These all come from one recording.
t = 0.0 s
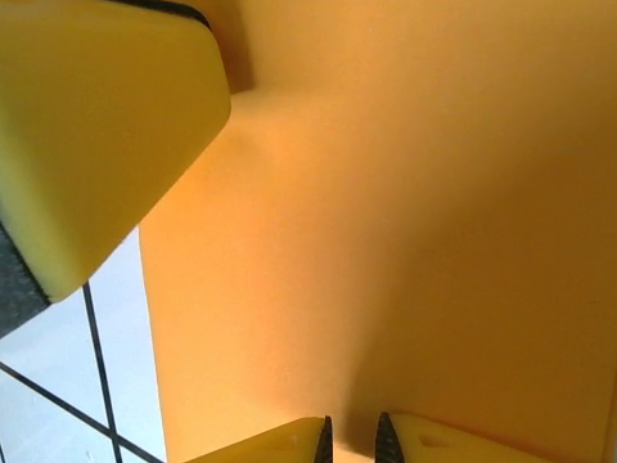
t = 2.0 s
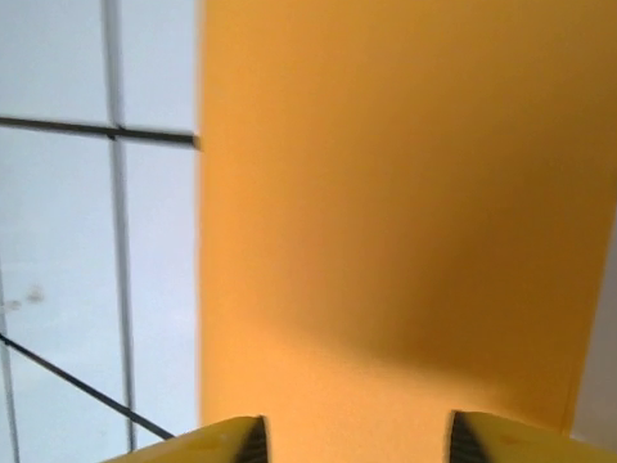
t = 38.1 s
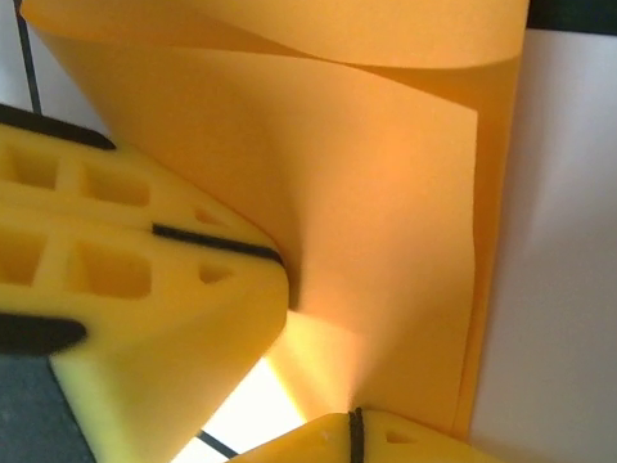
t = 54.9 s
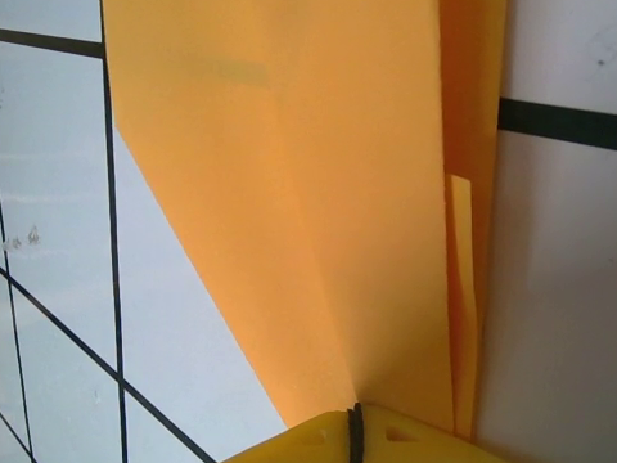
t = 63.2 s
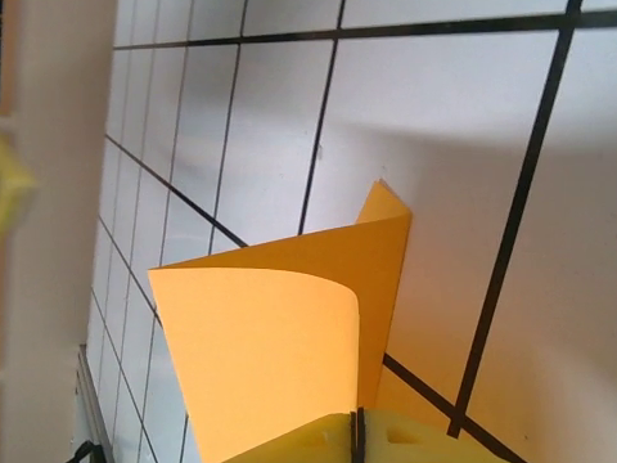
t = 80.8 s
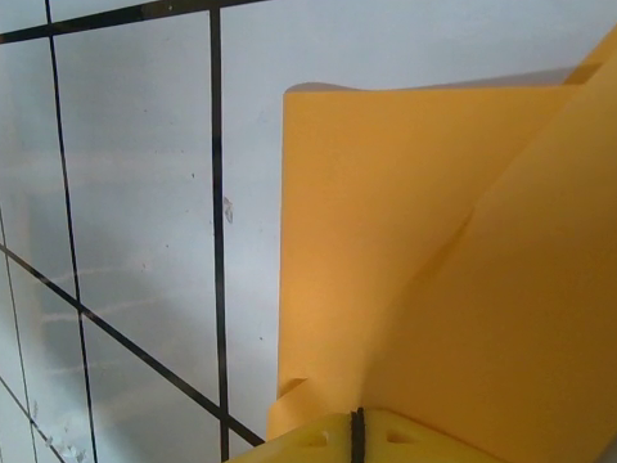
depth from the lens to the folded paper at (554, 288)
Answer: About 6.2 cm.
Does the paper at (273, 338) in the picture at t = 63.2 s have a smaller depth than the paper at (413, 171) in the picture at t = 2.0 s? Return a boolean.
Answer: False
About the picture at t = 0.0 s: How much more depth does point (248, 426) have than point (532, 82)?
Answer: About 5.4 cm.
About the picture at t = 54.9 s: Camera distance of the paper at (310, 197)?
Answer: About 8.7 cm.
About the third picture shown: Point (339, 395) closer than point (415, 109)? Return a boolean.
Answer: False
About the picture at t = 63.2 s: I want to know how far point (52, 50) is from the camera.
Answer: About 64.2 cm.
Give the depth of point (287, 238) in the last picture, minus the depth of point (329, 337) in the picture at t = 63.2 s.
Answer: -2.3 cm.
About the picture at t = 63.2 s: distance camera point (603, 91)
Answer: About 10.2 cm.
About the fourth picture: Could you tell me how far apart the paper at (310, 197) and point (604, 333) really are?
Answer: About 4.9 cm.
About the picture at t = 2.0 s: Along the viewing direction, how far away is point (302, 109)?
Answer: About 12.0 cm.
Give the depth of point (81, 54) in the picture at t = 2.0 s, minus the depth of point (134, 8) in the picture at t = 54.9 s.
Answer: 5.3 cm.
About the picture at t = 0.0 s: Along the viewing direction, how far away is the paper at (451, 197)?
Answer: About 7.1 cm.
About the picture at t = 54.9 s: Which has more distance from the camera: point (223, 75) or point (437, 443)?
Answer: Point (223, 75).
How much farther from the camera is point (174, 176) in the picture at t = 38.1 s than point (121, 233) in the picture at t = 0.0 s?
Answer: 2.4 cm.
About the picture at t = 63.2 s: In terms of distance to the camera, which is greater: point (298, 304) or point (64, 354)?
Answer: Point (64, 354).
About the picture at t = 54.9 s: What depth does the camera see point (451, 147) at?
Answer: About 6.8 cm.
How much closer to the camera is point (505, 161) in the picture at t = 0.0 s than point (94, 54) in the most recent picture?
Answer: 9.2 cm.
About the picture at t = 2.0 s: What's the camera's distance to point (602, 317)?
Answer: About 8.5 cm.
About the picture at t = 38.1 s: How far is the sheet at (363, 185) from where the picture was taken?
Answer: About 7.4 cm.
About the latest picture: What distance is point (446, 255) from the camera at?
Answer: About 7.3 cm.
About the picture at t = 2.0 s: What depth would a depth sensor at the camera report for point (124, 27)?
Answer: About 15.7 cm.
